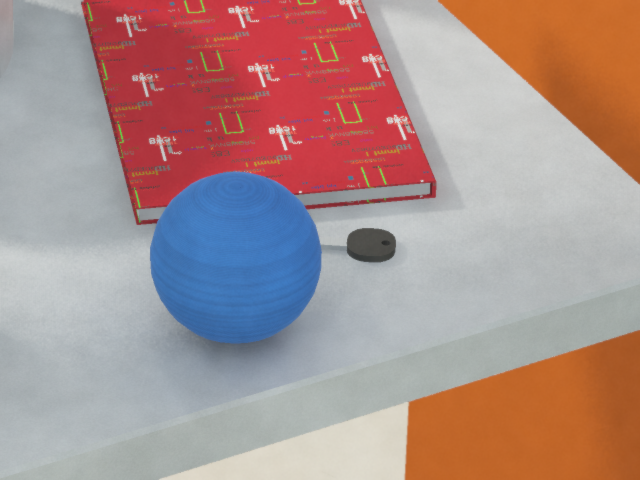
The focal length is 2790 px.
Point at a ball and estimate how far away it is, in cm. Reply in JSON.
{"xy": [235, 257], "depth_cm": 114.9}
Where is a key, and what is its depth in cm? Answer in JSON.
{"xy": [364, 244], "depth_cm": 125.4}
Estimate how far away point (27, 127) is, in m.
1.33
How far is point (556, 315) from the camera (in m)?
1.23
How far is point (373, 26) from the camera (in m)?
1.42
